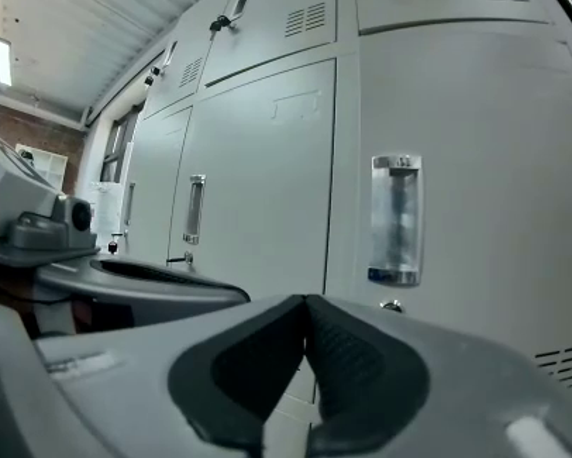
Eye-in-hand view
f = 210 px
Question: Which is at a greater distance from the camera, the surface at (182, 261) or the surface at (128, 150)?
Answer: I'd go with the surface at (128, 150).

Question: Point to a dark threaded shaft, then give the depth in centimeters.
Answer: I can't find the dark threaded shaft in this picture.

Question: The upright metal handle seen at (396, 220) to the surface at (207, 300), how far?
Answer: I get 16.1 cm.

Question: Which is closer to where the photo was taken from, the surface at (367, 109) or the surface at (179, 238)?
Answer: The surface at (367, 109) is the nearer one.

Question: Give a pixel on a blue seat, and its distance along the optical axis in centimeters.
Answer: This image doesn't seem to have a blue seat in it.

